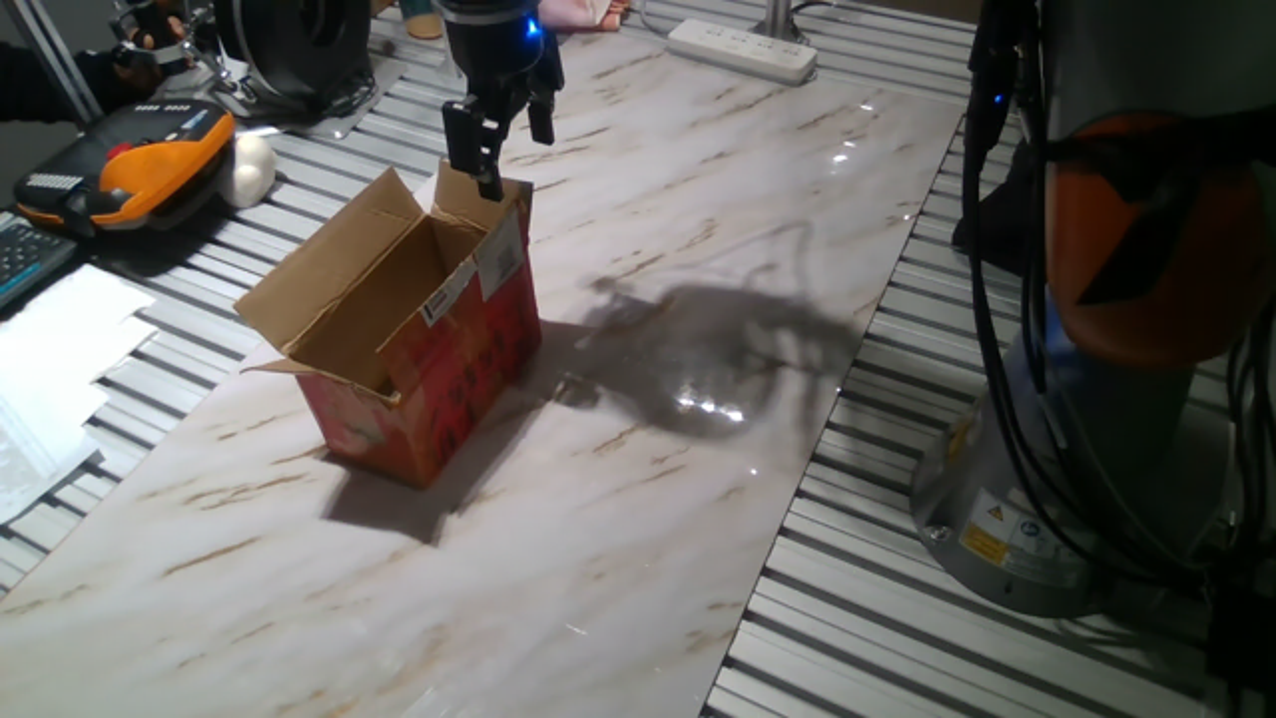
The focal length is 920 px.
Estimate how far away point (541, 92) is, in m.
0.796
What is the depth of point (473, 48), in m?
0.710
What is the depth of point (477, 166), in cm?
75.1
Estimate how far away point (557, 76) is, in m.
0.822
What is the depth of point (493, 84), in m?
0.737
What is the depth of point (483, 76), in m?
0.726
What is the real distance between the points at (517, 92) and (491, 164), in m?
0.062
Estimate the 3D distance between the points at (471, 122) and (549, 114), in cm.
12.5
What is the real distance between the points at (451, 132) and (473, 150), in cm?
2.2
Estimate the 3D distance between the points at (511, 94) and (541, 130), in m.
0.101
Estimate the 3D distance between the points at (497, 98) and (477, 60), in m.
0.039
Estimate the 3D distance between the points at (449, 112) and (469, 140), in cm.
2.6
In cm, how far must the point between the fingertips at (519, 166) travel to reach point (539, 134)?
4.3
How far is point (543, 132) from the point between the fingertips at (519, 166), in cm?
4.4
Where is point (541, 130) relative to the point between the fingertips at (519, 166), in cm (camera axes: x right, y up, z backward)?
1.8, 3.7, -1.6
